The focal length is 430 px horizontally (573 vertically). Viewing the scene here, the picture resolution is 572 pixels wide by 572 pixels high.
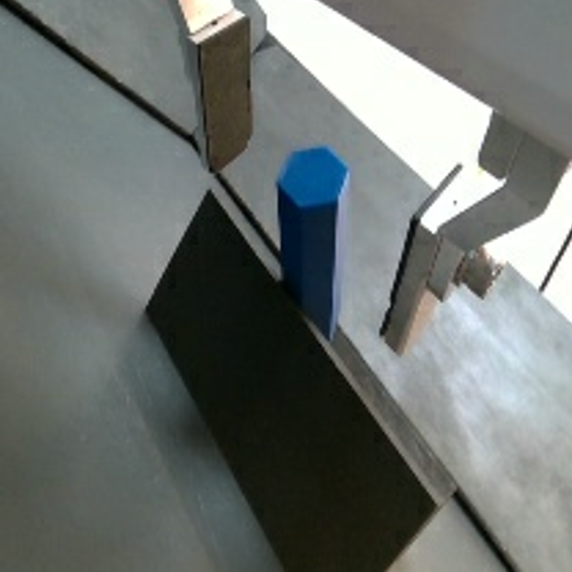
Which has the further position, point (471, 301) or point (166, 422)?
point (471, 301)

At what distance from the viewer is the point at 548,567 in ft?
0.982

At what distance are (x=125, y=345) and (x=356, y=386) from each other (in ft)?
0.275

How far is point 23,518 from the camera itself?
8.8 cm

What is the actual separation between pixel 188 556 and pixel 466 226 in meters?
0.094

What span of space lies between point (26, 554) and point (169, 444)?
0.182ft

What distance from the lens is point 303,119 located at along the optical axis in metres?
0.545

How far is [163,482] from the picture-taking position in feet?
0.406

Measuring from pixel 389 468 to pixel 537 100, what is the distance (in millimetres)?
86

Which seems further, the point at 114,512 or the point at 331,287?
the point at 331,287

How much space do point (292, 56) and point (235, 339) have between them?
20.78 inches

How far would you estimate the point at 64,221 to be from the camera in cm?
18.4

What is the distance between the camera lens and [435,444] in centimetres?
34.1

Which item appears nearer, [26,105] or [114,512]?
[114,512]

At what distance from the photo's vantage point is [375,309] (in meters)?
0.403

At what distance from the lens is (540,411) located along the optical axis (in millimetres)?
362

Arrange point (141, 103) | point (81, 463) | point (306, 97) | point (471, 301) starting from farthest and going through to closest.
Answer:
point (306, 97)
point (141, 103)
point (471, 301)
point (81, 463)

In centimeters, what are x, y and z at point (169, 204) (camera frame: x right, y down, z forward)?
(-8.3, -4.3, 30.5)

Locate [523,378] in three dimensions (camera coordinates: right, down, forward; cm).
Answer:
(20.9, 6.1, 37.7)

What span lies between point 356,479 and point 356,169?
40.5 cm

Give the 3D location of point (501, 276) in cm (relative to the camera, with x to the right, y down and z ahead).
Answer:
(21.8, -0.7, 43.7)

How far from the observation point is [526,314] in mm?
414

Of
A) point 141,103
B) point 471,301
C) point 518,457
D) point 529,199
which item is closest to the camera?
point 529,199
